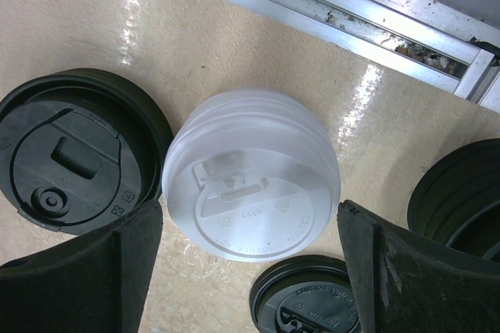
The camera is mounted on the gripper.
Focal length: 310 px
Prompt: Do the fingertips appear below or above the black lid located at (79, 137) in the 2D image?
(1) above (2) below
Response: 2

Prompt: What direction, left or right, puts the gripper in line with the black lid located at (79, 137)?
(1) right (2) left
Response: 2

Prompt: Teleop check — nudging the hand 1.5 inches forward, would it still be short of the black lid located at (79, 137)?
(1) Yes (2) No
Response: 2

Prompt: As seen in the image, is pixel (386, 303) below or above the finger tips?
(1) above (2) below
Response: 2

